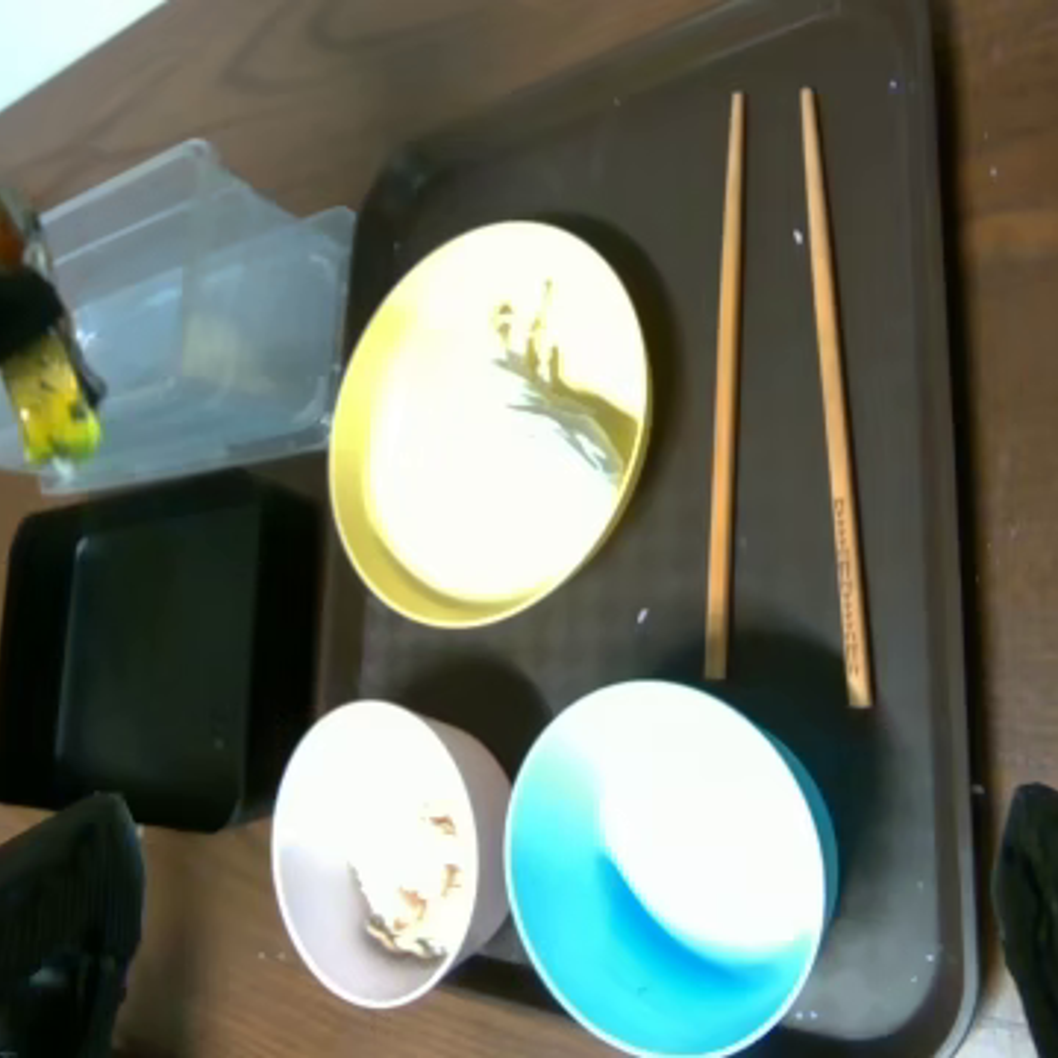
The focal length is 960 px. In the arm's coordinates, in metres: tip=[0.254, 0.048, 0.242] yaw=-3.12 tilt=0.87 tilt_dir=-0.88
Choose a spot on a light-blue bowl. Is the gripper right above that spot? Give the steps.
Light-blue bowl: pixel (671, 853)
Where the gripper would land: (1033, 781)
Offset right in the picture ≈ -0.127 m
Offset up in the picture ≈ -0.029 m
Picture right, in the arm's axes = (cos(yaw), sin(yaw)) = (cos(-3.12), sin(-3.12)) = (-1.000, -0.022)
Picture up, in the arm's axes = (-sin(yaw), cos(yaw)) = (0.022, -1.000)
Move = offset right × picture right + offset up × picture up = -0.127 × (-1.000, -0.022) + (-0.029) × (0.022, -1.000) = (0.126, 0.032) m
Goal = tip + move = (0.254, 0.048) + (0.126, 0.032) = (0.380, 0.080) m
Length of the move = √(0.126² + 0.032²) = 0.130 m
Lined up (within 0.02 m)? 0.130 ≥ 0.02, so no
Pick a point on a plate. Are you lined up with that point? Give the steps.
Plate: pixel (489, 436)
Where the gripper would land: (1033, 781)
Offset right in the picture ≈ -0.217 m
Offset up in the picture ≈ 0.149 m
Picture right, in the arm's axes = (cos(yaw), sin(yaw)) = (cos(-3.12), sin(-3.12)) = (-1.000, -0.022)
Picture up, in the arm's axes = (-sin(yaw), cos(yaw)) = (0.022, -1.000)
Move = offset right × picture right + offset up × picture up = -0.217 × (-1.000, -0.022) + 0.149 × (0.022, -1.000) = (0.220, -0.144) m
Goal = tip + move = (0.254, 0.048) + (0.220, -0.144) = (0.474, -0.096) m
Length of the move = √(0.220² + (-0.144)²) = 0.263 m
Lined up (within 0.02 m)? 0.263 ≥ 0.02, so no
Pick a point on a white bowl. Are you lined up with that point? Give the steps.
White bowl: pixel (377, 759)
Where the gripper would land: (1033, 781)
Offset right in the picture ≈ -0.261 m
Offset up in the picture ≈ 0.002 m
Picture right, in the arm's axes = (cos(yaw), sin(yaw)) = (cos(-3.12), sin(-3.12)) = (-1.000, -0.022)
Picture up, in the arm's axes = (-sin(yaw), cos(yaw)) = (0.022, -1.000)
Move = offset right × picture right + offset up × picture up = -0.261 × (-1.000, -0.022) + 0.002 × (0.022, -1.000) = (0.261, 0.004) m
Goal = tip + move = (0.254, 0.048) + (0.261, 0.004) = (0.515, 0.052) m
Length of the move = √(0.261² + 0.004²) = 0.261 m
Lined up (within 0.02 m)? 0.261 ≥ 0.02, so no
